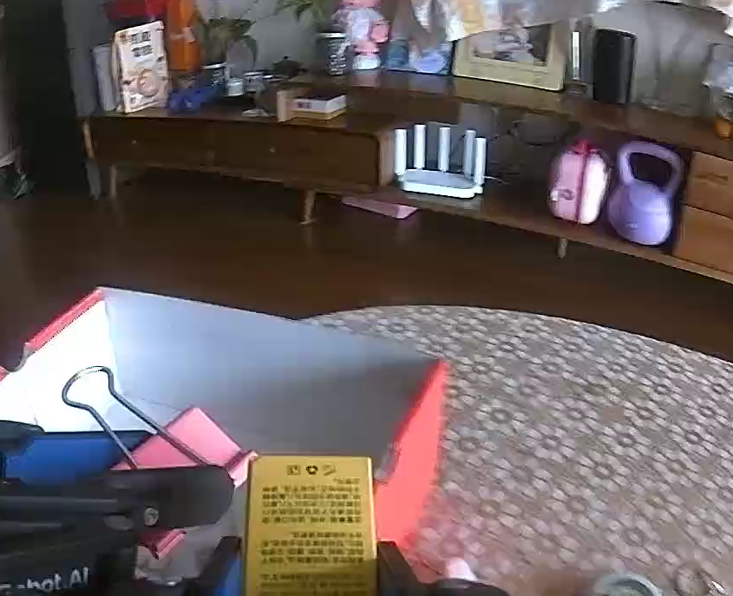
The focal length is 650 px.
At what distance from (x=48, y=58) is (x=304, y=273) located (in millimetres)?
1378

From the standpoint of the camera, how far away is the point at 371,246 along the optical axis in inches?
77.03

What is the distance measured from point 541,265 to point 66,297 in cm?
139.8

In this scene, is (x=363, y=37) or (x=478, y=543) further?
(x=363, y=37)

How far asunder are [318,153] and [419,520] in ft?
5.279

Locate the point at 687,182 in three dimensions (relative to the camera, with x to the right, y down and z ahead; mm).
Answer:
(806, -315, 1472)

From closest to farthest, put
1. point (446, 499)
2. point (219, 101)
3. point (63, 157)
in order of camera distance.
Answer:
point (446, 499), point (219, 101), point (63, 157)

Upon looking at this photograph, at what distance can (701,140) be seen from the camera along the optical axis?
4.865 feet

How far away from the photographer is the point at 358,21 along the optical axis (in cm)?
190.1

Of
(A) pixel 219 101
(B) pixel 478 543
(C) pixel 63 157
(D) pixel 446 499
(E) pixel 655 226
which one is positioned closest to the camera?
(B) pixel 478 543

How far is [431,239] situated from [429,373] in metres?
1.644

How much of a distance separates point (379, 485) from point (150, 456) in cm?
14.5

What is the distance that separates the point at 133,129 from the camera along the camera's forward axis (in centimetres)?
214.1

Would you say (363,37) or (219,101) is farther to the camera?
(219,101)

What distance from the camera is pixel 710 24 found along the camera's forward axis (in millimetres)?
1548

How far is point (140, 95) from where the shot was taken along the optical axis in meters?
2.163

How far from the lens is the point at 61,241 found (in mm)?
2090

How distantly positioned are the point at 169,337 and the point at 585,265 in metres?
1.606

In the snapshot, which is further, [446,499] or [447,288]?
[447,288]

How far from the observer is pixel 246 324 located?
0.445 meters

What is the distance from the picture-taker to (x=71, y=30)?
206.0 cm

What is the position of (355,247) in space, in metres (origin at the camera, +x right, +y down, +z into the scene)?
(-0.033, -0.153, 1.958)

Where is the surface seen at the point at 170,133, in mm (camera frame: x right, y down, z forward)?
(-652, -578, 2089)
